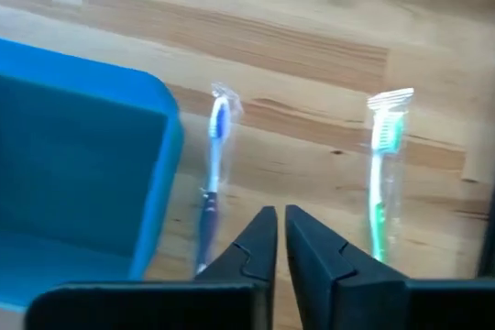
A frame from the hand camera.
### How would the gripper need to translate, in its own coordinates, for its tips to touch the toothbrush at pixel x=218, y=128?
A) right 3.8 centimeters, up 0.5 centimeters and forward 11.4 centimeters B) left 3.8 centimeters, up 0.5 centimeters and forward 11.4 centimeters
B

